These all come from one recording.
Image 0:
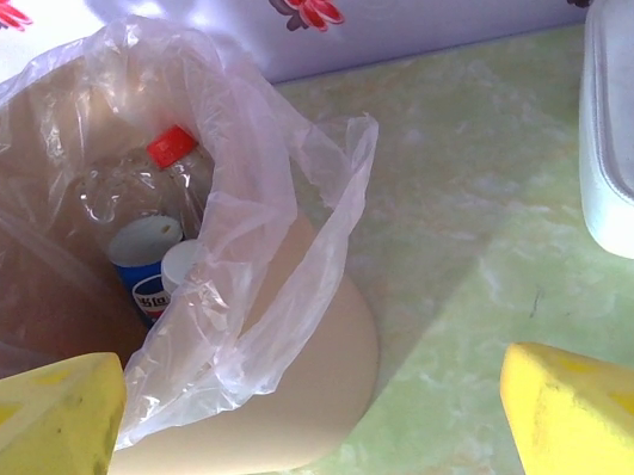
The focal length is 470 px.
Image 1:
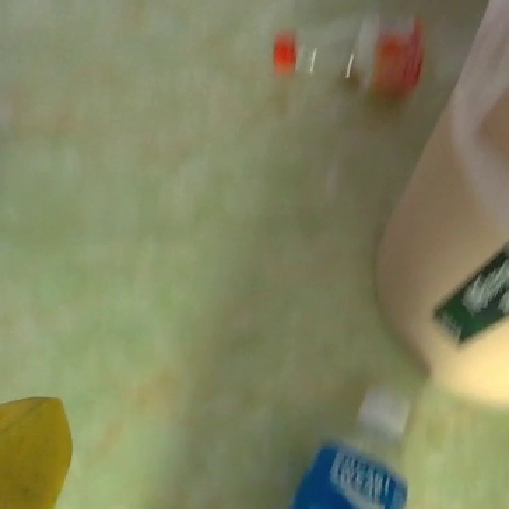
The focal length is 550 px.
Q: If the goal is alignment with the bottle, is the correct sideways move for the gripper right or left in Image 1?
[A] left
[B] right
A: B
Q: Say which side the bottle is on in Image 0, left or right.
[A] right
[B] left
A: B
